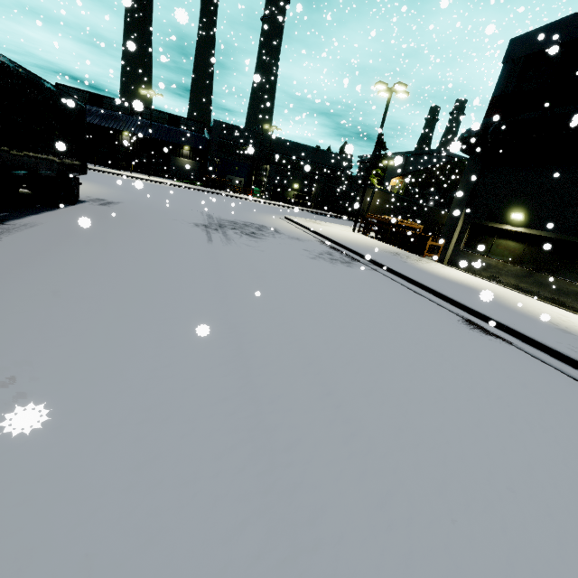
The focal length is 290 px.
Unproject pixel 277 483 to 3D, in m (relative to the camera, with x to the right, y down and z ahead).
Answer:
(-0.09, 1.62, 2.41)

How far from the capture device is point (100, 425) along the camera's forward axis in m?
2.59

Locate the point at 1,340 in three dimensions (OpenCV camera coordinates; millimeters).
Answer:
(-3357, 596, 3373)

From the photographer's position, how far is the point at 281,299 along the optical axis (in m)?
6.47

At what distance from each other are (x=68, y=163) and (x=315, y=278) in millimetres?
10614

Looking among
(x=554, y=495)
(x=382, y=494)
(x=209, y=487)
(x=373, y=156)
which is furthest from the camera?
(x=373, y=156)

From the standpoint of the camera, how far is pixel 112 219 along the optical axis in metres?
10.7

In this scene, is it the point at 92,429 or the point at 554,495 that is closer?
the point at 92,429

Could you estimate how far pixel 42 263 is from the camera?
5.73m

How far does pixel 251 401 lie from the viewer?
326 centimetres

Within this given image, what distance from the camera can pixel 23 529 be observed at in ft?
5.95

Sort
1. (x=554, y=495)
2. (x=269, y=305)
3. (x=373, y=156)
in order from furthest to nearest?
(x=373, y=156), (x=269, y=305), (x=554, y=495)

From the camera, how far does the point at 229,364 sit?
12.5 feet

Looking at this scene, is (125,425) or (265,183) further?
(265,183)

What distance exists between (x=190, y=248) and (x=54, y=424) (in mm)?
7062

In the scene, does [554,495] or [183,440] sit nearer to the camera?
[183,440]

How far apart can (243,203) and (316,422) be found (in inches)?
1216

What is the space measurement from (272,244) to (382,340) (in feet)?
26.3

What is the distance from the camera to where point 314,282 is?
27.2ft

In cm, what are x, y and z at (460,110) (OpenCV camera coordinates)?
(3746, -3904, 6325)

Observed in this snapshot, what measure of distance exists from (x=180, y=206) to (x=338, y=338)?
16.6 meters

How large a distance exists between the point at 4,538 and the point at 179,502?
38.9 inches

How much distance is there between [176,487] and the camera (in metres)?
2.23
